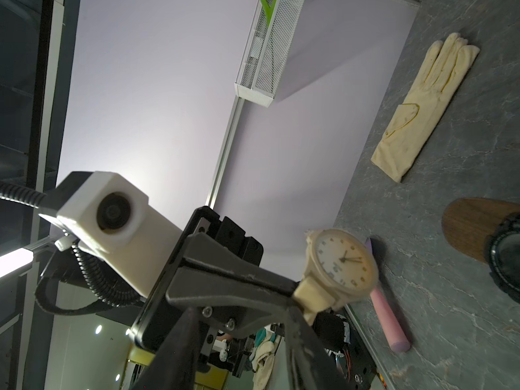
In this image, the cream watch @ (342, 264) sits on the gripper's right.
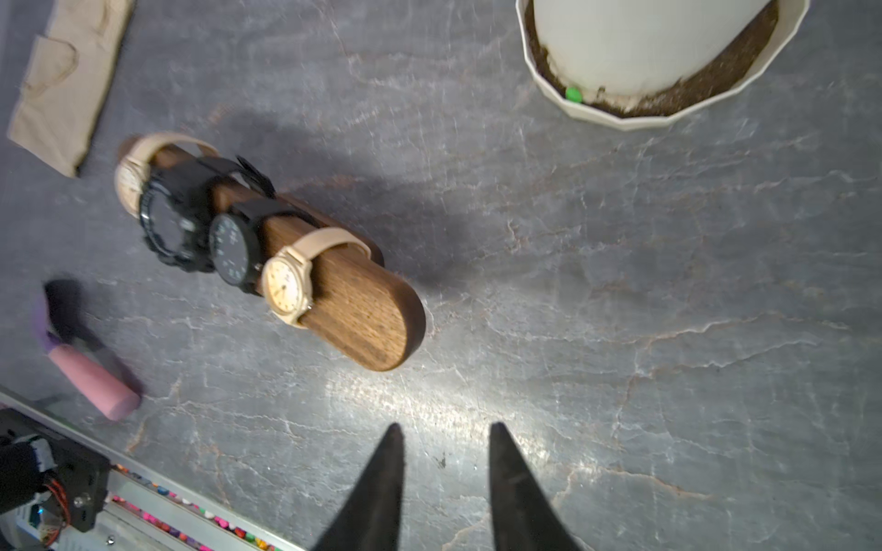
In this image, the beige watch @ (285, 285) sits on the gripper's left.
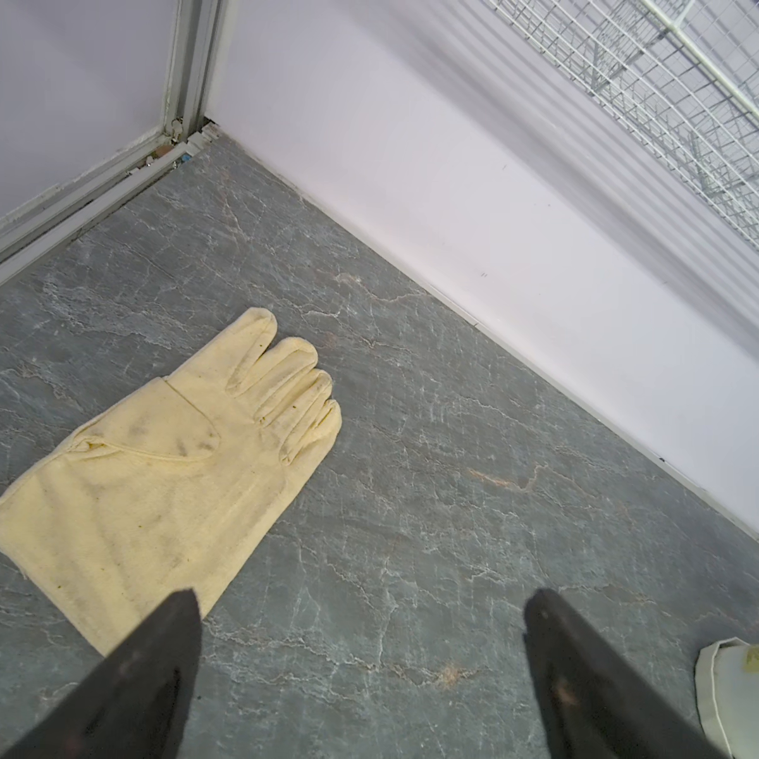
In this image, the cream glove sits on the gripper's left.
